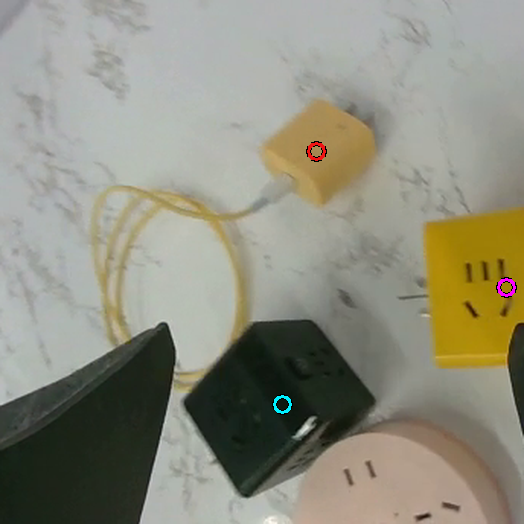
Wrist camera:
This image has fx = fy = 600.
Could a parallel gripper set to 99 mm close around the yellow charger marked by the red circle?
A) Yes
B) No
A
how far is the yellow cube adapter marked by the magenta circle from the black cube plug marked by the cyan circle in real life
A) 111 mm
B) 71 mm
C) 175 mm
A
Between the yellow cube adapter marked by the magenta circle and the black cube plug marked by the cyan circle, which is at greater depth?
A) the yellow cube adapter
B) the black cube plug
B
